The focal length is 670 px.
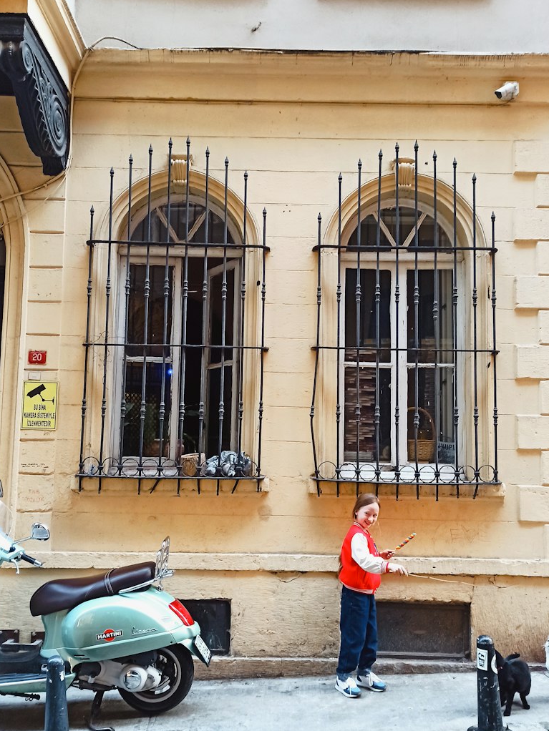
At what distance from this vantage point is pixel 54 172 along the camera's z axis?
567cm

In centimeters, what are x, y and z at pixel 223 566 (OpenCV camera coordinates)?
(-41, 161, 525)

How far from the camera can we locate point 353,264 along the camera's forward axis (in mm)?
5990

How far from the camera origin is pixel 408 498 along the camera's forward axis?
5.44 m

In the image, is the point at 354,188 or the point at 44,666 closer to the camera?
the point at 44,666

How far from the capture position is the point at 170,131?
5883 millimetres

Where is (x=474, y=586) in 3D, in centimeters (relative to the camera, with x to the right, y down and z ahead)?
(161, 178, 532)

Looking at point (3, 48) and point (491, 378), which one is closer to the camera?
point (3, 48)

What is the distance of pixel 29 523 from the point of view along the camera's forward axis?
5303 millimetres

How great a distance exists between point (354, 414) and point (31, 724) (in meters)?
3.39

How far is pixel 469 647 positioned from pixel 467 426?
1805mm

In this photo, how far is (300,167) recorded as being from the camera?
5856 millimetres

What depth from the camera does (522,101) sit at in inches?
233

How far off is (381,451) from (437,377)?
2.63 ft

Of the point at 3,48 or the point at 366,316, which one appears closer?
the point at 3,48

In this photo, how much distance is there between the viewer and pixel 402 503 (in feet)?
17.8

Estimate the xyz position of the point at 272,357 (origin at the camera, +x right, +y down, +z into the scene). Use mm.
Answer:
(-19, -65, 5587)

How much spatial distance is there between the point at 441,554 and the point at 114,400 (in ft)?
9.92

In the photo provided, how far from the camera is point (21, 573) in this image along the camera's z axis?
17.1 ft

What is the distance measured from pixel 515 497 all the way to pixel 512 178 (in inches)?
107

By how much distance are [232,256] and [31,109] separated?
1.96 m
